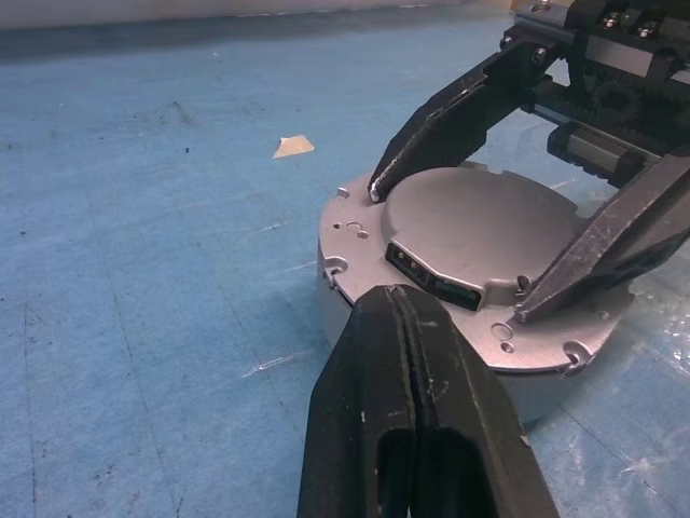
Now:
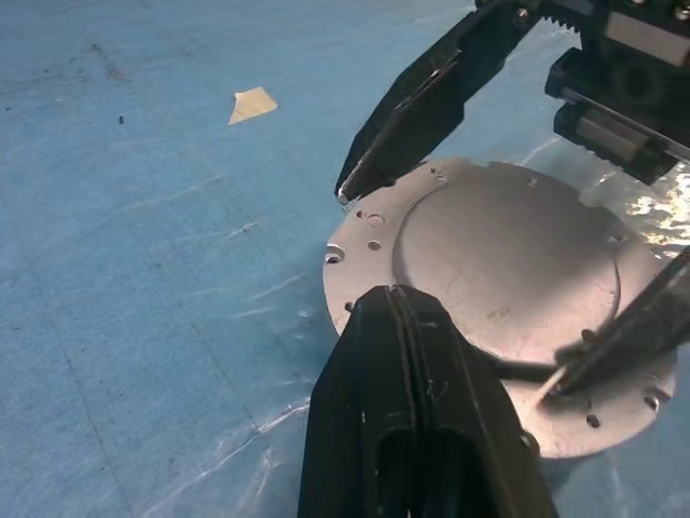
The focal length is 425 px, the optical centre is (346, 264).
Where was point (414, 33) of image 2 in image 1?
hidden
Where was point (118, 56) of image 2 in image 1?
[192, 110]
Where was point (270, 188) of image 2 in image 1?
[299, 202]
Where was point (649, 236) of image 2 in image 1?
hidden
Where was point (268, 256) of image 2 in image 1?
[291, 246]
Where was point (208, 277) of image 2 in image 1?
[238, 256]
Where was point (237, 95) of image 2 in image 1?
[283, 139]
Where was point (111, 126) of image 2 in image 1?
[178, 154]
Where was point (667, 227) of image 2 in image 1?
hidden
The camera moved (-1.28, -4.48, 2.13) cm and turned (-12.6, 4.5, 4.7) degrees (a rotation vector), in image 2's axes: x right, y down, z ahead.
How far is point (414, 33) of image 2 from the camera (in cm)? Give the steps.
Same point in image 1: hidden, so can't triangulate
Depth: about 30.8 cm
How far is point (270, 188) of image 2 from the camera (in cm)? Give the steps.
Same point in image 1: (299, 202)
Lens distortion: small
Without the rotation = (299, 202) rotated by (12.6, -4.5, -4.7) degrees = (252, 106)
Disparity in y = 106 - 188 = -82 px
Pixels from centre = 106 - 264 = -158 px
Depth = (focal length * move down - pixels from centre * move ahead) / disparity = (425 * (-4.48) - (-158) * 2.13) / (-82) = (-1904 - (-336.54)) / (-82) = -1567.46 / (-82) = 19.1 cm
